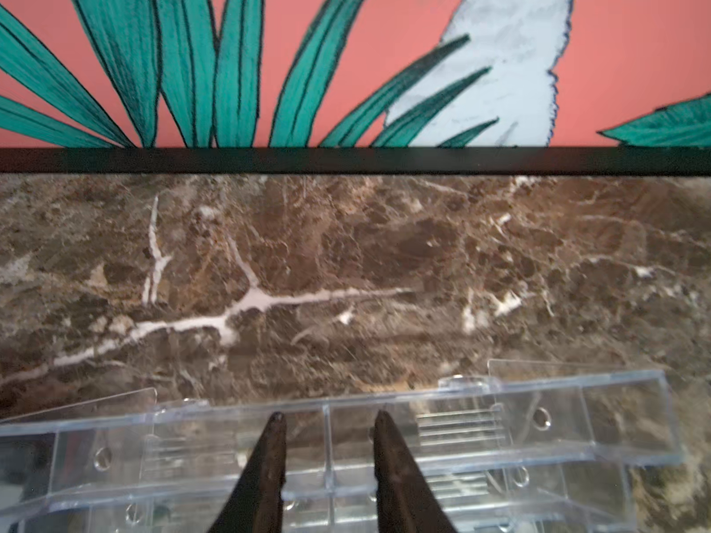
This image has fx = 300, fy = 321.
Figure out whether the point at (300, 272) or the point at (632, 137) is nearer the camera.
Between the point at (300, 272) and the point at (632, 137), the nearer to the camera turns out to be the point at (300, 272).
Figure out whether the point at (5, 157) or the point at (70, 75) is nearer the camera.
Between the point at (5, 157) and the point at (70, 75), the nearer to the camera turns out to be the point at (70, 75).
What's the camera's distance to the point at (57, 106)?
The camera depth at the point at (57, 106) is 18.5 centimetres.
For the log: distance between the point at (85, 386) and the point at (57, 106)?
Straight-line distance, the point at (85, 386) to the point at (57, 106): 17.7 centimetres.
